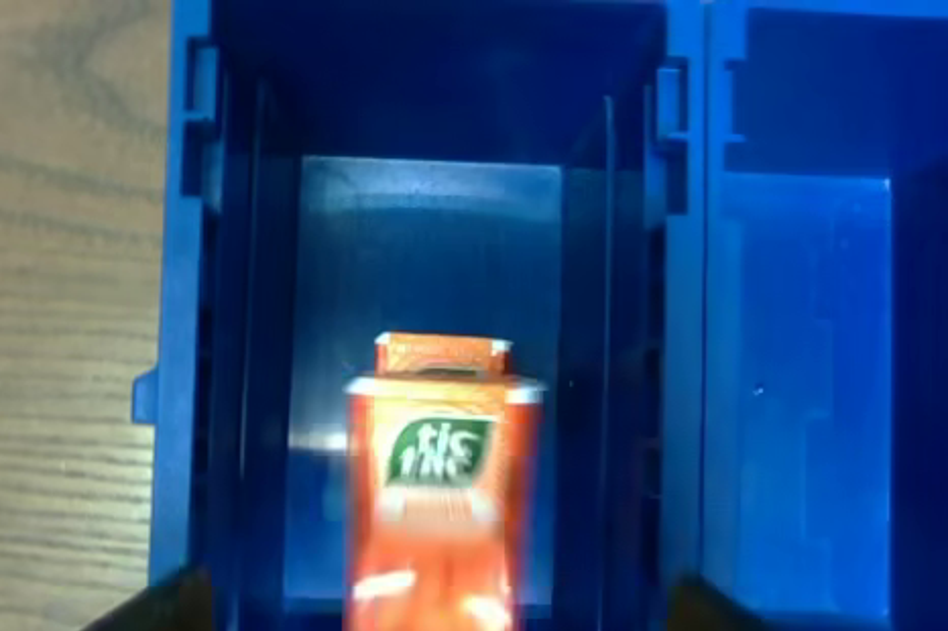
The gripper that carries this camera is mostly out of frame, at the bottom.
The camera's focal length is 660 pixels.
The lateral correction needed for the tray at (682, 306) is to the right.
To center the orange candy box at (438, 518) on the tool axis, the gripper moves 0.1cm left and 2.6cm down.
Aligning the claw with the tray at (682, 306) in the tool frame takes 4.5cm right and 3.0cm up.
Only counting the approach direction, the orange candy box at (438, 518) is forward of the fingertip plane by 5.2cm.
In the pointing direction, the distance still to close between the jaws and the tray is 4.9cm.
